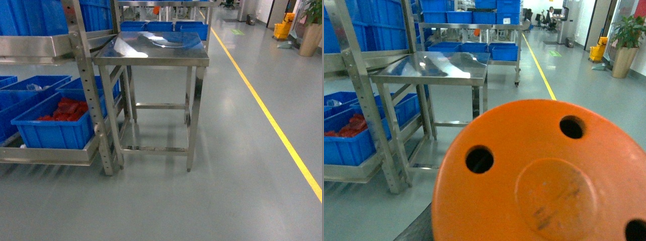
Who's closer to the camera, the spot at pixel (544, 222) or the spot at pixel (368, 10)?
The spot at pixel (544, 222)
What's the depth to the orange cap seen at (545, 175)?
~0.070 m
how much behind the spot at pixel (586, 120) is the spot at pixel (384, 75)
~0.886 m
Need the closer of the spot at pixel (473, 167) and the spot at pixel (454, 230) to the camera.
The spot at pixel (454, 230)
